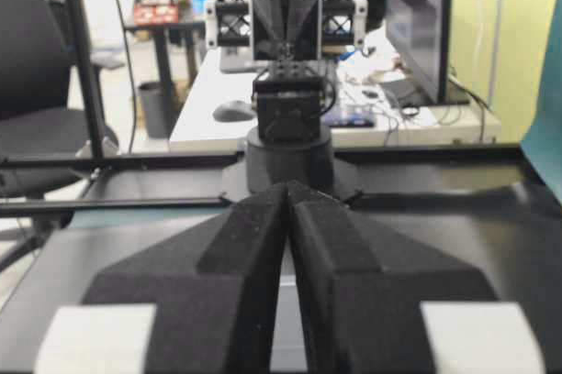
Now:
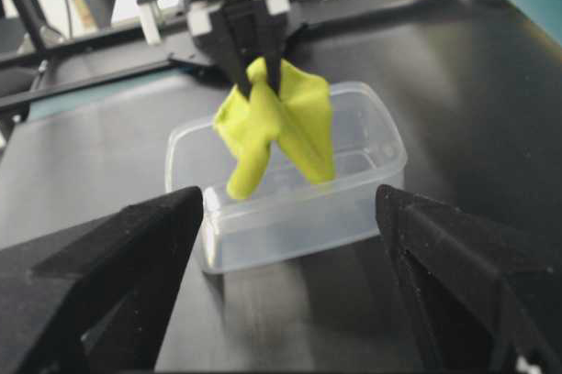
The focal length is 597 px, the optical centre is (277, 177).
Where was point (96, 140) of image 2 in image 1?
hidden
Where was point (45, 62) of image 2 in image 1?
[98, 170]
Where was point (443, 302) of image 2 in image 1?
on the gripper
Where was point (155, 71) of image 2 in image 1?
[204, 206]
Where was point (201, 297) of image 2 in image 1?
out of view
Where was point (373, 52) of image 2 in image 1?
[424, 237]
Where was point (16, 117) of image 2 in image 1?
[58, 221]
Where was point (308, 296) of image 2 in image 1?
out of view
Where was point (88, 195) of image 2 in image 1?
hidden
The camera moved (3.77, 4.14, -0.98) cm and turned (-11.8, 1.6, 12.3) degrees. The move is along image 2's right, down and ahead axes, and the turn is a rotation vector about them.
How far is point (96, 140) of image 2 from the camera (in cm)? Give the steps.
Match in image 1: hidden, so can't triangulate
Estimated depth ≈ 72.2 cm
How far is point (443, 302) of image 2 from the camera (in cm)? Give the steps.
Match in image 1: it moves with the camera, so can't triangulate
Estimated depth ≈ 12.4 cm
